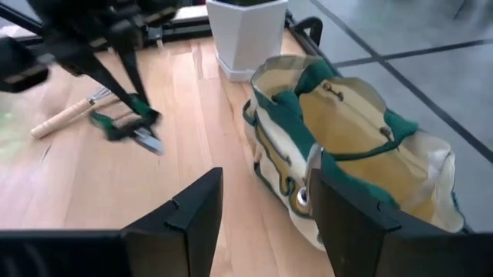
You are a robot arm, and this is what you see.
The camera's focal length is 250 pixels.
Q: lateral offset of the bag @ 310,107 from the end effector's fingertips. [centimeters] 6.3 cm to the right
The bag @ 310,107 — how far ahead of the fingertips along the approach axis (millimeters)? 181 mm
